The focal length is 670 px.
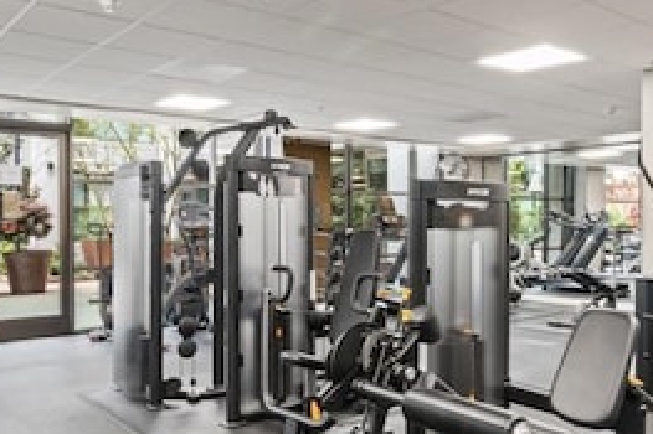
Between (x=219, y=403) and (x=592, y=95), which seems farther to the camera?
(x=592, y=95)

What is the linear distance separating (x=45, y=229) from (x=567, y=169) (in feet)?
33.9

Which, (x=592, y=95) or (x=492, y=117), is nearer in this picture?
(x=592, y=95)

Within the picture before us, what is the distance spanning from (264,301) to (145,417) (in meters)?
1.18

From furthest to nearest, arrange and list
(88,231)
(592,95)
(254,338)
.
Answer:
(88,231) → (592,95) → (254,338)

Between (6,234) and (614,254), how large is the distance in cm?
969

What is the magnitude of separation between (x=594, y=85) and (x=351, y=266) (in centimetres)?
333

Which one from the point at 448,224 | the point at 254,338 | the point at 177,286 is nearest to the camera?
the point at 448,224

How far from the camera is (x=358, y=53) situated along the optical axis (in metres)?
5.41

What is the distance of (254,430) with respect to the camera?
442 cm

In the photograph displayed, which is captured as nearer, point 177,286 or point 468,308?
point 468,308

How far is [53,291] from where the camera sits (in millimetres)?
8158

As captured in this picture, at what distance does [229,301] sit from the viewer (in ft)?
14.7

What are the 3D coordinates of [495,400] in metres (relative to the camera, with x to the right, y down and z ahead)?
(0.92, 1.02, 3.74)

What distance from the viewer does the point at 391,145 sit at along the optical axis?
35.4 ft

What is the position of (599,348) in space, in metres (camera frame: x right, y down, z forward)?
(1.21, 0.59, 3.06)

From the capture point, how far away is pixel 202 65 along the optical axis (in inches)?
226

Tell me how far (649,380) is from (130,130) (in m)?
7.03

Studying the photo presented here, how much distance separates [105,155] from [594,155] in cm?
805

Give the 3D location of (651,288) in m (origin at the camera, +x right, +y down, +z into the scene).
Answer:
(2.49, 0.57, 5.35)

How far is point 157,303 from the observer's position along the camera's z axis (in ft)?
15.9

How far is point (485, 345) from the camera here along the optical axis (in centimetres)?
375

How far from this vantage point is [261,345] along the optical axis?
467 centimetres
